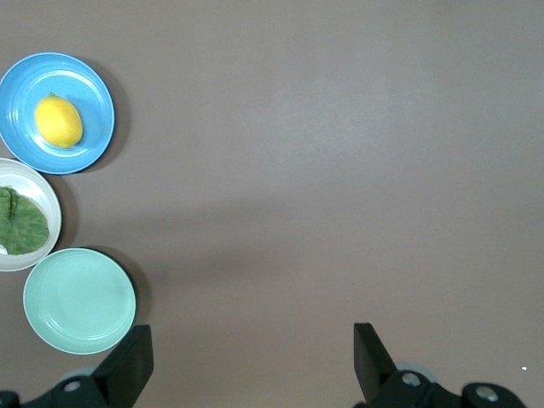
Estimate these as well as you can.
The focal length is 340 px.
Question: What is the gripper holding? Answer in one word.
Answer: Nothing

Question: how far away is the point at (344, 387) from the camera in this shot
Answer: approximately 65.9 cm

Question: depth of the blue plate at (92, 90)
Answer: approximately 58.1 cm

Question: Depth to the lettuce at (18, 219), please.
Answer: approximately 60.5 cm

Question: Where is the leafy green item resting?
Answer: The leafy green item is on the white plate.

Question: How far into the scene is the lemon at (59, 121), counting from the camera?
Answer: approximately 53.8 cm

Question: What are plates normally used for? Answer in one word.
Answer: Eating

